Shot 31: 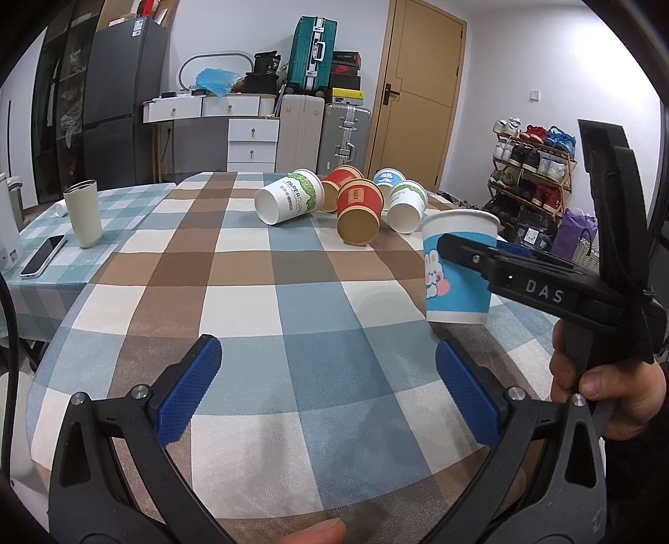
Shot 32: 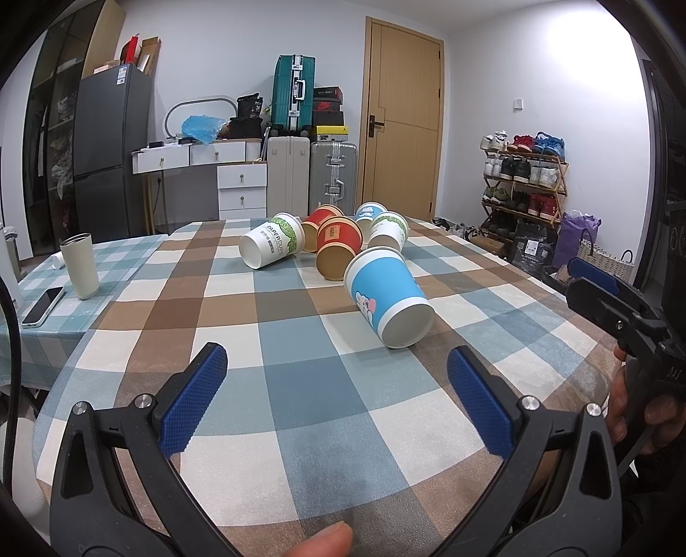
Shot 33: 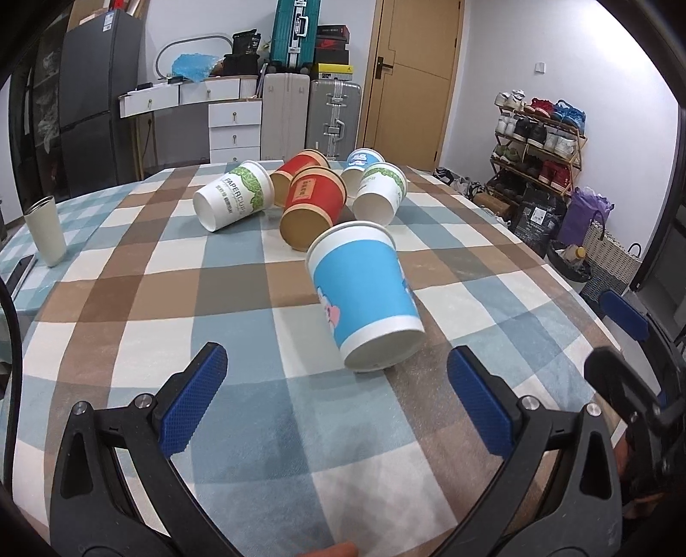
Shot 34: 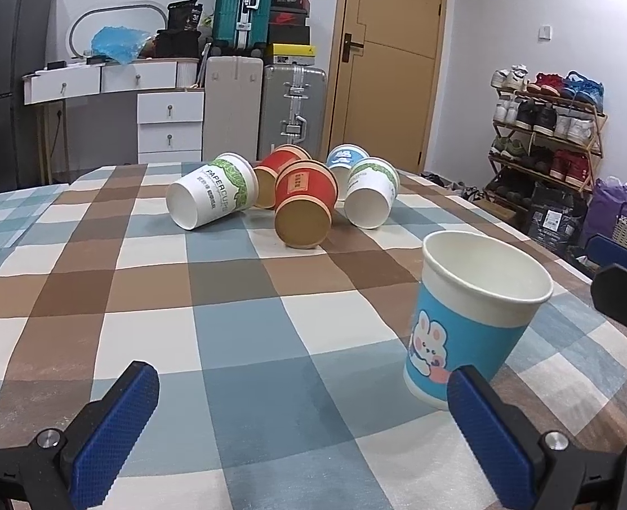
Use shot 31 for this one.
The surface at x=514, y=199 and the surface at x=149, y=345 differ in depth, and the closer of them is the surface at x=149, y=345.
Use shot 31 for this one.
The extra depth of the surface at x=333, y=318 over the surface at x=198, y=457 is twelve centimetres.
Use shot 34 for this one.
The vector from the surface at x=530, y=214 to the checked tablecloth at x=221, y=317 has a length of one hundred seventy-two centimetres.
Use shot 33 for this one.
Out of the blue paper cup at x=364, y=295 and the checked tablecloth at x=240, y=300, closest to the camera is the blue paper cup.
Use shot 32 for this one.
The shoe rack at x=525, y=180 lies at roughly one hundred forty-one centimetres from the camera.
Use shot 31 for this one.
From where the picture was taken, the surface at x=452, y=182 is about two hundred fifty-three centimetres away.
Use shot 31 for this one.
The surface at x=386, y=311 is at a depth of twenty-three centimetres.
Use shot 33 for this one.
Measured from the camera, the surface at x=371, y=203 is thirty-one centimetres away.
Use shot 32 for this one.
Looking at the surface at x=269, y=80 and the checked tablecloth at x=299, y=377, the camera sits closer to the checked tablecloth at x=299, y=377.
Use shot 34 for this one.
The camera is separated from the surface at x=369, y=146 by two hundred fifty-eight centimetres.
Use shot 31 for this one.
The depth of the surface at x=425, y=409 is fourteen centimetres.
